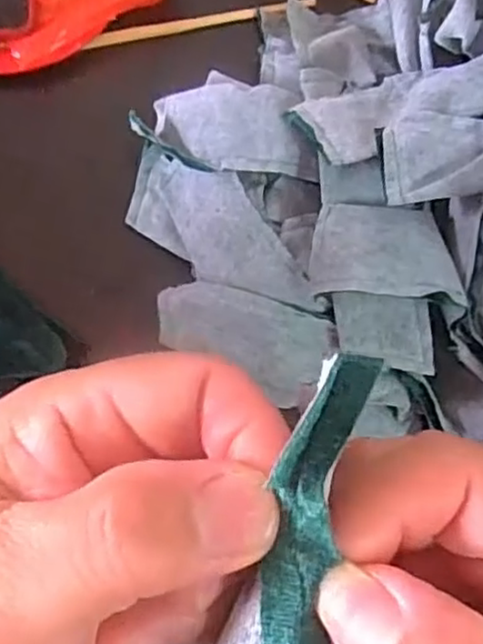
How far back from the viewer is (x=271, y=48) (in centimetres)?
42.8

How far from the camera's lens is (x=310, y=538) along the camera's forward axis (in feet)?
0.424

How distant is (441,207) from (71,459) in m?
0.291

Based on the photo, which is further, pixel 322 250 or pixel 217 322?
pixel 217 322

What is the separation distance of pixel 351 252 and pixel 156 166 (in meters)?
0.146

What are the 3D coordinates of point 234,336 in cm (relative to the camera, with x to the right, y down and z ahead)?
(-0.4, 0.8, 39.0)

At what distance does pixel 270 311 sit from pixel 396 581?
25.4 cm

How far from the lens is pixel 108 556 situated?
4.78 inches

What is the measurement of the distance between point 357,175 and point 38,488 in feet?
0.871

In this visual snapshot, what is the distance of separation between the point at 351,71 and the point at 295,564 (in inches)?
14.06

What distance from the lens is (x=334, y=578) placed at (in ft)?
0.430

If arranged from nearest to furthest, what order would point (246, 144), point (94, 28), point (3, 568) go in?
point (3, 568) < point (246, 144) < point (94, 28)

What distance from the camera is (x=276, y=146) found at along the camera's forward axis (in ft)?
1.222

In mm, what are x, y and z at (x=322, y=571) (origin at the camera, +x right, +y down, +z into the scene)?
(15, 47, 131)

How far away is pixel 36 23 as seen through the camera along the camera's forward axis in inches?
16.76

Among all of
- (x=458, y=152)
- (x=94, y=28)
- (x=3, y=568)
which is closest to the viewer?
(x=3, y=568)

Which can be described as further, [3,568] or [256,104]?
[256,104]

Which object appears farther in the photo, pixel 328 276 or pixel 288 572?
pixel 328 276

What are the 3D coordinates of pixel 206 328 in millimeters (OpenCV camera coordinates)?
(-20, 4, 396)

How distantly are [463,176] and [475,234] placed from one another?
3.9cm

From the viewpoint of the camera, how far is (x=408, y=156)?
1.095 feet

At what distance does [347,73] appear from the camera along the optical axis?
0.417 m

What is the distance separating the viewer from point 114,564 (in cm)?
12.1
